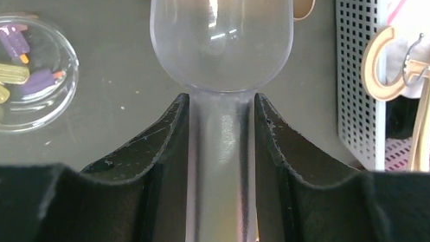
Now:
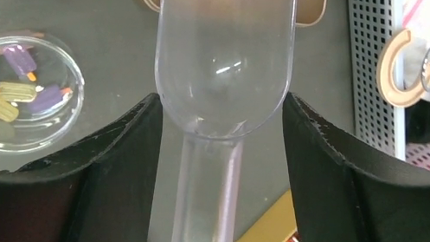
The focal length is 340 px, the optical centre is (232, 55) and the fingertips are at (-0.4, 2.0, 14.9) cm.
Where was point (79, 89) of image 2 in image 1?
[72, 73]
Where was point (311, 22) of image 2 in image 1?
[300, 17]
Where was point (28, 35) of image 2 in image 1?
[23, 16]
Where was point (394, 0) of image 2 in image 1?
out of view
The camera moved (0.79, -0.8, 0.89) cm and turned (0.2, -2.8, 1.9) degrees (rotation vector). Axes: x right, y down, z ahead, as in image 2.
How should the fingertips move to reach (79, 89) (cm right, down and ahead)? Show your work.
In image 1: (72, 73)
Lens distortion: small
With the camera's turn undone = (72, 73) rotated by (-0.2, 2.8, -1.9) degrees = (93, 79)
Shift in x = 93 − 79 = 14 px
Pixels from centre = 93 − 232 = -139 px
Depth = (focal length × move right − pixels from centre × move ahead) ÷ shift = (340 × 0.79 − (-139) × 0.89) ÷ 14 = (268.6 − (-123.71)) ÷ 14 = 392.31 ÷ 14 = 28.0 cm
Right of the camera ≈ -12.8 cm
Down from the camera ≈ 2.8 cm
From the fingertips = (right, down, depth) − fingertips = (-12.8, 2.8, 28.0) − (-0.4, 2.0, 14.9) = (-12.4, 0.8, 13.1) cm
Between the fingers? no
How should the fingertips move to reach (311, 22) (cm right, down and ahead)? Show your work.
In image 1: (300, 17)
Lens distortion: small
With the camera's turn undone = (300, 17) rotated by (-0.2, 2.8, -1.9) degrees = (316, 15)
Shift in y = 15 − 22 = -7 px, too small to triangulate
Depth by eye ≈ 33.8 cm
Right of the camera = (x − centre x) × depth ÷ focal length = (311 − 232) × 33.8 ÷ 340 = 7.9 cm
Down from the camera = (y − centre y) × depth ÷ focal length = (22 − 55) × 33.8 ÷ 340 = -3.3 cm
From the fingertips = (right, down, depth) − fingertips = (7.9, -3.3, 33.8) − (-0.4, 2.0, 14.9) = (8.3, -5.3, 18.9) cm
Between the fingers? no
